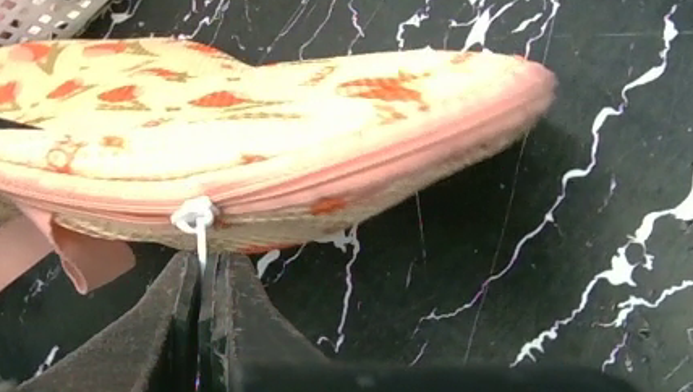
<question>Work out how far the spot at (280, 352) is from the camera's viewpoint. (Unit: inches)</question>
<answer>Around 3 inches.</answer>
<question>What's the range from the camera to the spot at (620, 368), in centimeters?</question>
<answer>Close to 23 centimeters.</answer>
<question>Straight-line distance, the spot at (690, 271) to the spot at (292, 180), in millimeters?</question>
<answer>145 millimeters</answer>
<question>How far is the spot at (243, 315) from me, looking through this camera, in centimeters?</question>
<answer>Estimated at 10 centimeters.</answer>
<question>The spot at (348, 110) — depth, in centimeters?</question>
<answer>It's roughly 15 centimeters from the lens.</answer>
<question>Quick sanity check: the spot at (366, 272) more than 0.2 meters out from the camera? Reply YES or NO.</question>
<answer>YES</answer>
